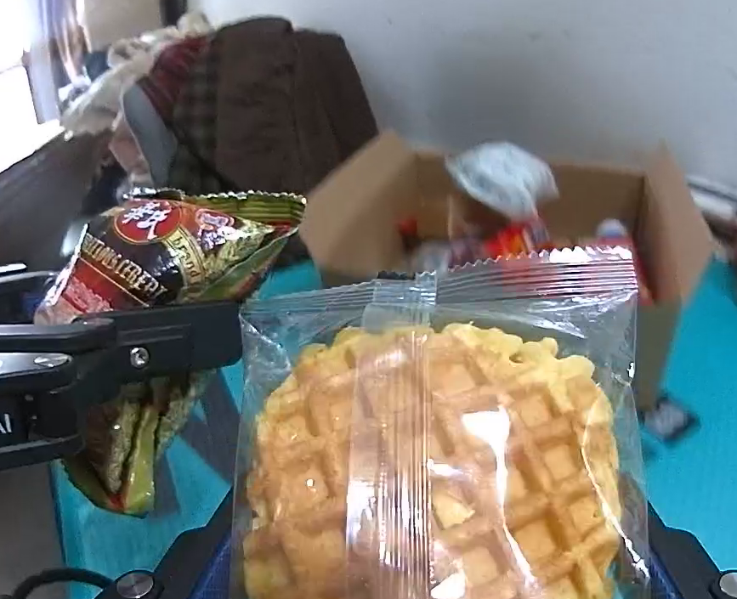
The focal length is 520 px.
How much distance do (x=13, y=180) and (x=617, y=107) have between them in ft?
3.61

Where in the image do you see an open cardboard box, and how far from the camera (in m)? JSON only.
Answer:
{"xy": [670, 232], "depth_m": 0.330}

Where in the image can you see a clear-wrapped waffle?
[440,512]

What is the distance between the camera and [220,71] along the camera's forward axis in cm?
84.1

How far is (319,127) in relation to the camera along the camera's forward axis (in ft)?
3.15

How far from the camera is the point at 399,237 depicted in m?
0.50

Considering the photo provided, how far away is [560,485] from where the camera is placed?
0.09m

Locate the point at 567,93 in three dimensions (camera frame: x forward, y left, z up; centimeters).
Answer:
(72.5, -29.7, 32.6)

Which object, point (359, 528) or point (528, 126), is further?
point (528, 126)

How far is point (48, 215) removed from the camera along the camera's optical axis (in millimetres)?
992

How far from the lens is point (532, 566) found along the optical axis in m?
0.08

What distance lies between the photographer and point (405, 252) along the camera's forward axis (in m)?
0.52

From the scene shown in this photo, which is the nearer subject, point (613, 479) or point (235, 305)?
point (613, 479)

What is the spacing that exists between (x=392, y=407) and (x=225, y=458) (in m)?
0.26

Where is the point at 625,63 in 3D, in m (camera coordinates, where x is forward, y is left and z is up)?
(0.611, -0.343, 0.337)

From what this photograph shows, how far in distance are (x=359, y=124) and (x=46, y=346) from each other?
976mm

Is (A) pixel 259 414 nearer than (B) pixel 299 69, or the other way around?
(A) pixel 259 414

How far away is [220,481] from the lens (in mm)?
307

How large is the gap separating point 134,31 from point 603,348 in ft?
10.45
